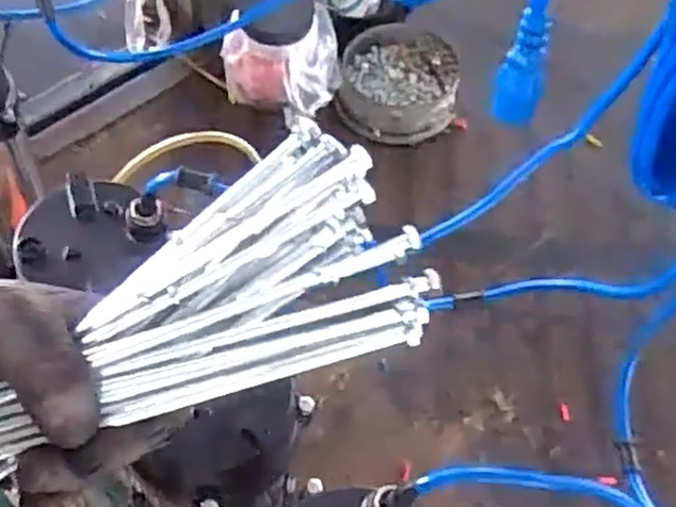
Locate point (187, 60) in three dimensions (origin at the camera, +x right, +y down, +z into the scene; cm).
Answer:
(-19.2, -23.6, 95.4)

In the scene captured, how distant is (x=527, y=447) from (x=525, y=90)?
40.9 centimetres

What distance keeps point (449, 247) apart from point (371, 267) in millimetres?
579

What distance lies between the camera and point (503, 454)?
29.30 inches

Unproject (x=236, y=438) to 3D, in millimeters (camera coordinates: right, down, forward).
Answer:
(-63, 113, 455)

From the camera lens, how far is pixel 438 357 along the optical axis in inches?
30.17

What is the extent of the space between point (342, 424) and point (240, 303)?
1.523 ft

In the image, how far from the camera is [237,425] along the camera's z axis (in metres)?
0.454

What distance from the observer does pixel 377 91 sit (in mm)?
928

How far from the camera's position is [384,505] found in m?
0.423

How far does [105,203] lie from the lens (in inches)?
21.25

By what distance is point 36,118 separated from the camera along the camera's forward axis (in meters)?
0.894

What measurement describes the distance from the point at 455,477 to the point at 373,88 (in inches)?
24.08

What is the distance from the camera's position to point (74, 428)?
282 mm

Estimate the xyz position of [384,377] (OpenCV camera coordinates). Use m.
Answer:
(0.041, 0.125, 0.763)

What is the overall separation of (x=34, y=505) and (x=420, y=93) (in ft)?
2.434

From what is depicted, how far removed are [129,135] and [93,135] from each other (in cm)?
4.3

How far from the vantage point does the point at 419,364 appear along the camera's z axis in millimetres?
766
